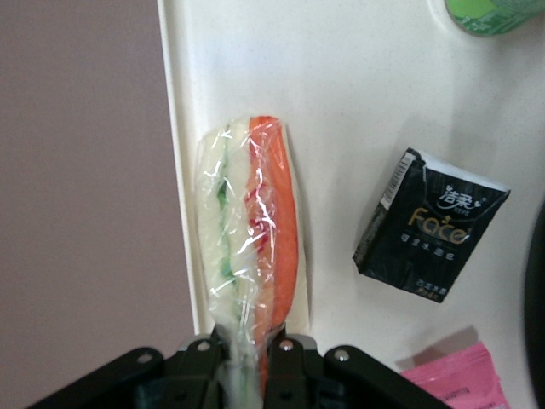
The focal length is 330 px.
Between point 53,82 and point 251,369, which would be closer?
point 251,369

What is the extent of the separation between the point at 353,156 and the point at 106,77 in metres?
0.148

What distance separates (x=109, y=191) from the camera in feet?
0.661

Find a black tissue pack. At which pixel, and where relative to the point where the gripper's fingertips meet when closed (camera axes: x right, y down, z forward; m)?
(430,225), offset (0.089, -0.043, 0.014)

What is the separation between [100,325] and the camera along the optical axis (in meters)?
0.227

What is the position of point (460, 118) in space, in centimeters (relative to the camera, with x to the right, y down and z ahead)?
(10.2, -4.8, 18.1)

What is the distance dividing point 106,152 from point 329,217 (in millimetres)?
139

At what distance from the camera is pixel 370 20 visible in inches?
6.68

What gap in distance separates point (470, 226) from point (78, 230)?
23.0 cm

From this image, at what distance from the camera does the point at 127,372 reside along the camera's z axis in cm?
9.5

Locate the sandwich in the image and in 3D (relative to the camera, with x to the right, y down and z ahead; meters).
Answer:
(246, 231), at (-0.013, 0.012, 0.148)

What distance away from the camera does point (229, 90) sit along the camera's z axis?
182 mm

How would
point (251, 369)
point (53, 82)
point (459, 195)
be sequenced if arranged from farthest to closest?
point (53, 82), point (459, 195), point (251, 369)

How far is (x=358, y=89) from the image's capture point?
7.05 inches

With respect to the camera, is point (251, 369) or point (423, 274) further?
point (423, 274)

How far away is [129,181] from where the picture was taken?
19.9cm

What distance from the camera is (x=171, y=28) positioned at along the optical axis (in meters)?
0.172

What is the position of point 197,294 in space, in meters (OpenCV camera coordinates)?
(-0.050, 0.057, 0.210)
